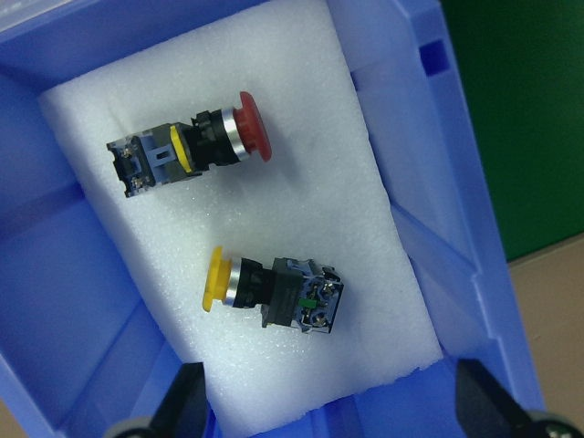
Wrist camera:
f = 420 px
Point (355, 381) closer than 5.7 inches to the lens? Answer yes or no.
no
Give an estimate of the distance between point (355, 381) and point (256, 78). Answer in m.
0.196 metres
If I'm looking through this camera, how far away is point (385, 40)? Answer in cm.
15.5 centimetres
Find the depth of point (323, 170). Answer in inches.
9.3 inches
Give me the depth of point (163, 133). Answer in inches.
7.9 inches
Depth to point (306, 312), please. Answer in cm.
24.2 centimetres
